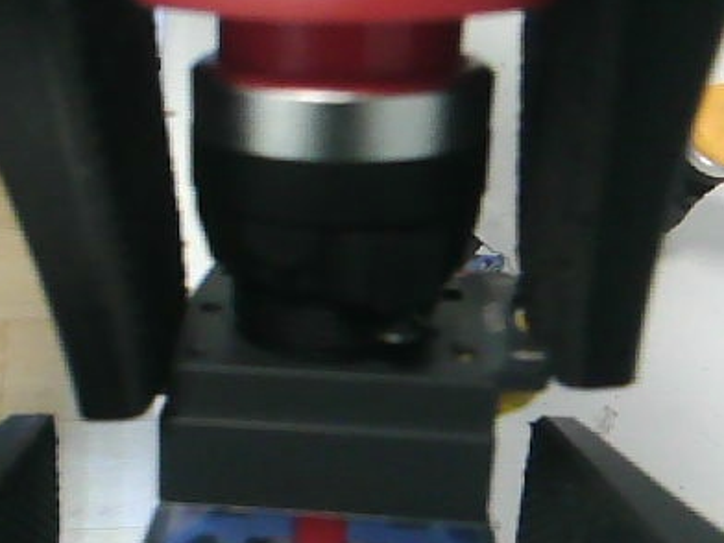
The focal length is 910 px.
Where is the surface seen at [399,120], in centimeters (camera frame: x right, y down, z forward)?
(0.3, -1.2, 7.1)

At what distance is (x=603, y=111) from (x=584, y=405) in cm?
32.0

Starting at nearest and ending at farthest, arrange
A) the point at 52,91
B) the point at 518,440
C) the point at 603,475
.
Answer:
the point at 52,91, the point at 603,475, the point at 518,440

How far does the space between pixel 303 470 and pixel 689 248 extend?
1.222 ft

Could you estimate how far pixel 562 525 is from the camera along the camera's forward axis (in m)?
0.105

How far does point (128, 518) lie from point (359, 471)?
1.011 metres

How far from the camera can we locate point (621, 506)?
9.3cm

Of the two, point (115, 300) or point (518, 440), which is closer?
point (115, 300)

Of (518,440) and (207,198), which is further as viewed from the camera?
(518,440)

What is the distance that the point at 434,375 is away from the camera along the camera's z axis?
8.0 cm

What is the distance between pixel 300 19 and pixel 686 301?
376mm

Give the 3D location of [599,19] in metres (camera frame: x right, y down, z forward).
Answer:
(0.017, -0.018, 0.068)

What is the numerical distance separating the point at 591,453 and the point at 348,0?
64 mm

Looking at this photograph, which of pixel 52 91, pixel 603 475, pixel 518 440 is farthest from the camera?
pixel 518 440

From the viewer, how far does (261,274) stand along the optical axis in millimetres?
78

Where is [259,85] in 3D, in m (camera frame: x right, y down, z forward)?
(-0.008, -0.015, 0.071)

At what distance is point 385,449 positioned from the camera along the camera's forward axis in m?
0.080

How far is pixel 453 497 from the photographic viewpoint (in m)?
0.082

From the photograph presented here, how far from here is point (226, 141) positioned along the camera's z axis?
2.92 inches

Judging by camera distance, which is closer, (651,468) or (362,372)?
(362,372)

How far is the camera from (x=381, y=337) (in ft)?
0.269

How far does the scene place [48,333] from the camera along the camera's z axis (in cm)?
107.3
